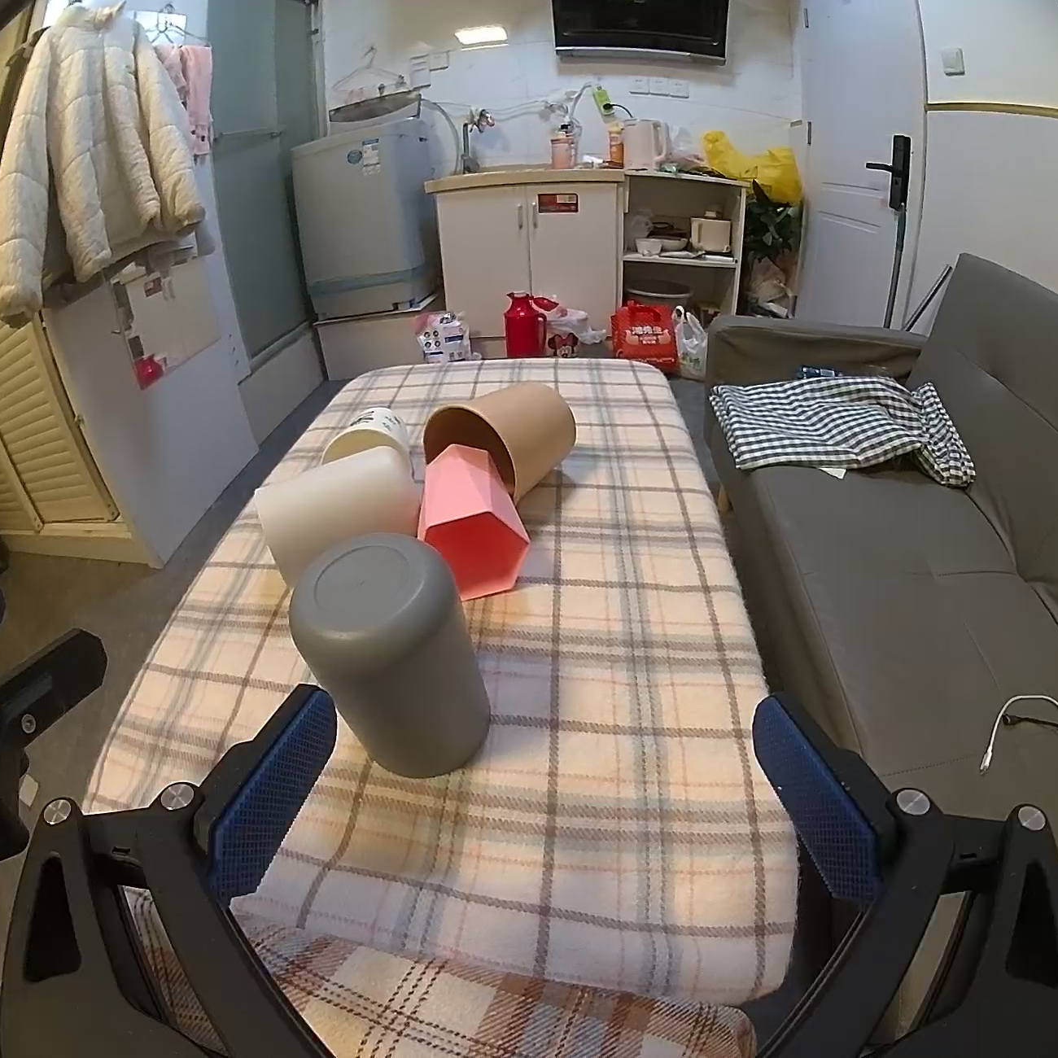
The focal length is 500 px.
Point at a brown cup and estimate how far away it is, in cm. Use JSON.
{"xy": [522, 424], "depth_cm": 33.0}
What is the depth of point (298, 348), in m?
1.758
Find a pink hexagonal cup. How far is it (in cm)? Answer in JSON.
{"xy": [472, 523], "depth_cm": 27.4}
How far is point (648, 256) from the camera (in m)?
1.725
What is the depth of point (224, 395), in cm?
131.9
